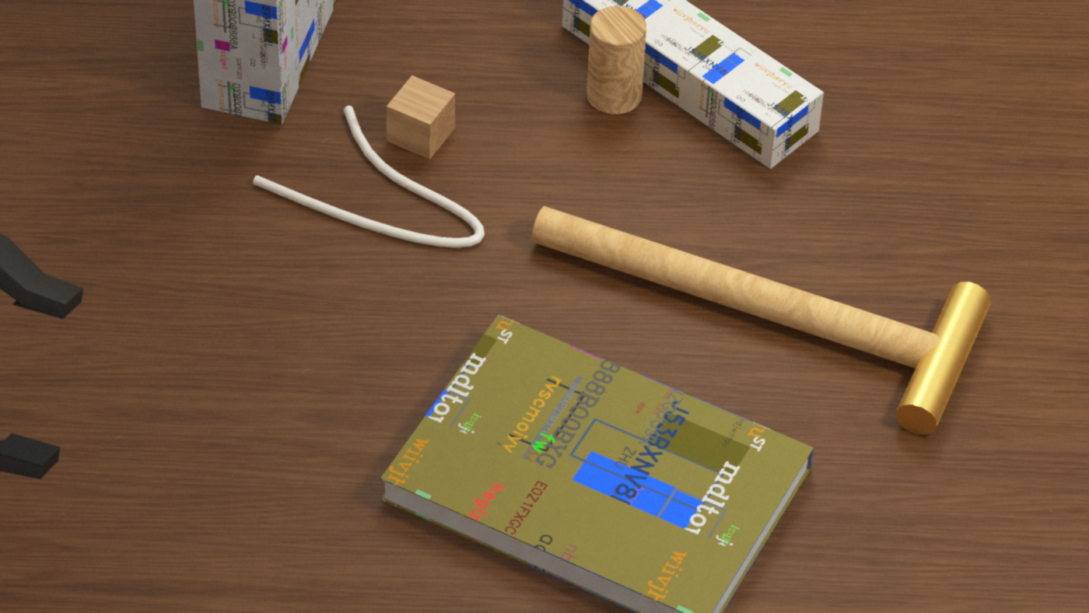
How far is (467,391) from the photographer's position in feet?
6.768

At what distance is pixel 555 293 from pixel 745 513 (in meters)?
0.223

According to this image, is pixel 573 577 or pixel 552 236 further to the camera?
pixel 552 236

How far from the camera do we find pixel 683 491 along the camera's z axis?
201.7 centimetres

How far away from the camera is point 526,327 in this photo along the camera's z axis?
209.8 centimetres

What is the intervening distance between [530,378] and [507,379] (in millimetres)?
14

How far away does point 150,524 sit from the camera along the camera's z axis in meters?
2.016

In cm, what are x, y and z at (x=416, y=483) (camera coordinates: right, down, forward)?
(-7.7, 10.7, 201.5)

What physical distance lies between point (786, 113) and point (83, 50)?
481 millimetres

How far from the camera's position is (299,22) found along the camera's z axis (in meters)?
2.223

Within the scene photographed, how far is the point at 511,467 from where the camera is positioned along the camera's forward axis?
202.5 centimetres

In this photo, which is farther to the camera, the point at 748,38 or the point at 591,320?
the point at 748,38

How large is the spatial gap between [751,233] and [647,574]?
302 millimetres

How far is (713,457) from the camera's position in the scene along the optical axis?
2.035 metres

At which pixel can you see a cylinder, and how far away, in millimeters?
(616,59), 2211 millimeters

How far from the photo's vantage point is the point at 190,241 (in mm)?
2166

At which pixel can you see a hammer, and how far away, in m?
(793, 308), 2.113 m

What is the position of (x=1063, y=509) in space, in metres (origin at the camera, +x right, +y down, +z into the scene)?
(0.317, 0.124, 2.043)

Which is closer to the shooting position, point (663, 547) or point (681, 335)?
point (663, 547)
